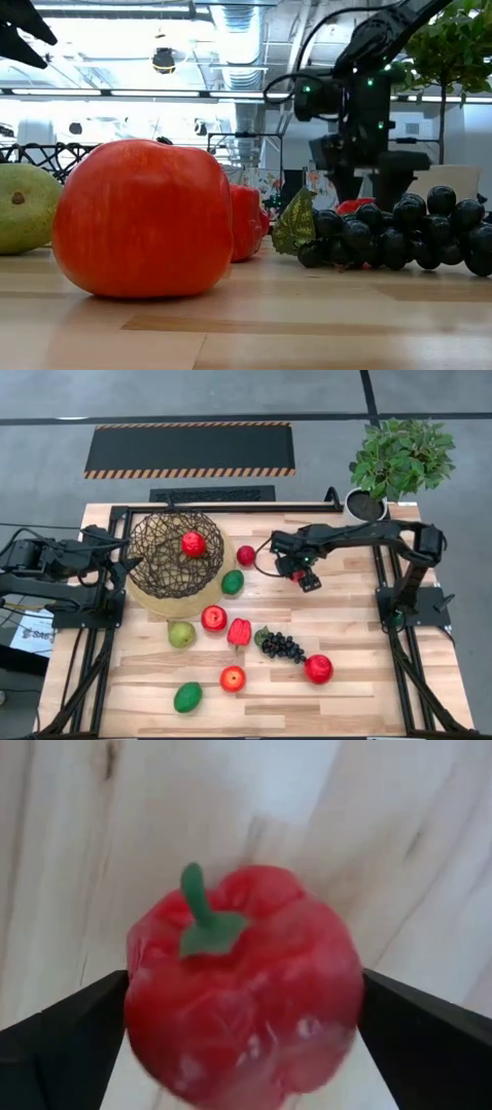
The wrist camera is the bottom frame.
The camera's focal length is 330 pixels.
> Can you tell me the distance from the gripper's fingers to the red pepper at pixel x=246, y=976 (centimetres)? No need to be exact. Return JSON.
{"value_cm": 3}
